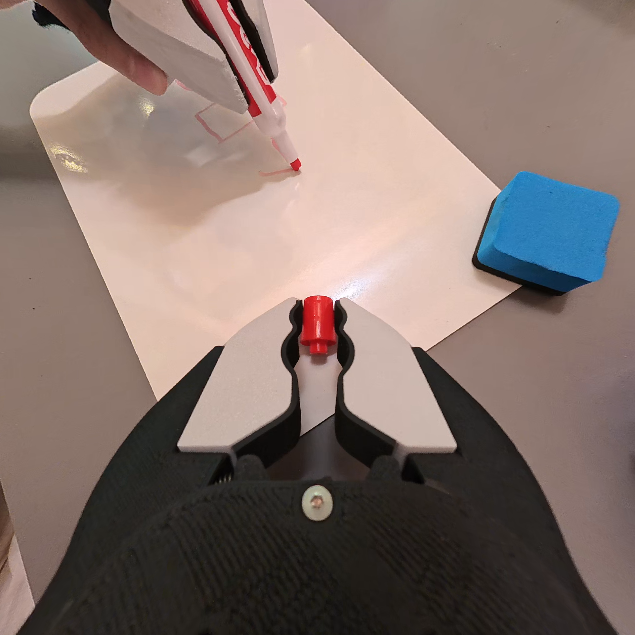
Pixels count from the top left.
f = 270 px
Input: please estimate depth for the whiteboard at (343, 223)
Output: 16.3 cm
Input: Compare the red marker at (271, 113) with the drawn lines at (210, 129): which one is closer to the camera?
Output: the red marker
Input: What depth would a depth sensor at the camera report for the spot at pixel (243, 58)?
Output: 12.3 cm
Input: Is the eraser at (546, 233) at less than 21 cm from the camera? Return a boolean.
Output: true
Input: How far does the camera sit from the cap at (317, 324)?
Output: 12.9 cm
